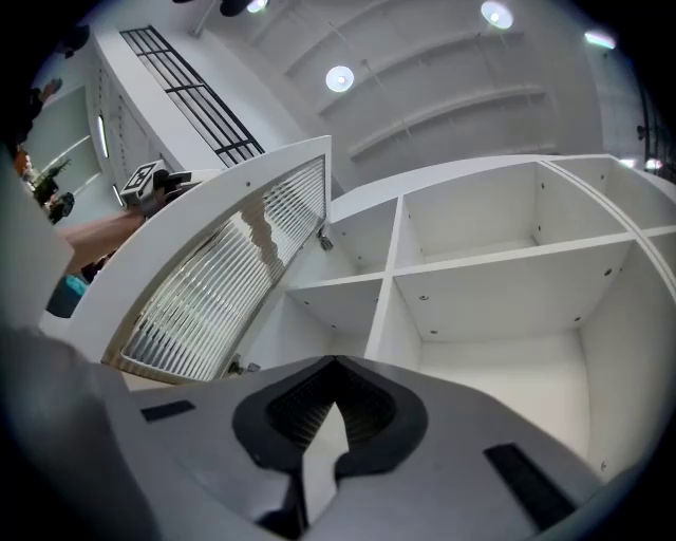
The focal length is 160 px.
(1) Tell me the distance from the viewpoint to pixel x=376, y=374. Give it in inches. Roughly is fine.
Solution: 3 inches.
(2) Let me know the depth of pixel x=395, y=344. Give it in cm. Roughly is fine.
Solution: 20 centimeters.
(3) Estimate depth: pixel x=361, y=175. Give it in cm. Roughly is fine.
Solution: 321 centimeters.
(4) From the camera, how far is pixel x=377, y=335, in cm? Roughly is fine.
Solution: 17 centimeters.
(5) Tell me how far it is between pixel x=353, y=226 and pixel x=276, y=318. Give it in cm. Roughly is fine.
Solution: 39 centimeters.
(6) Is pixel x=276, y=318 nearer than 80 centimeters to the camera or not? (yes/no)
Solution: Yes.
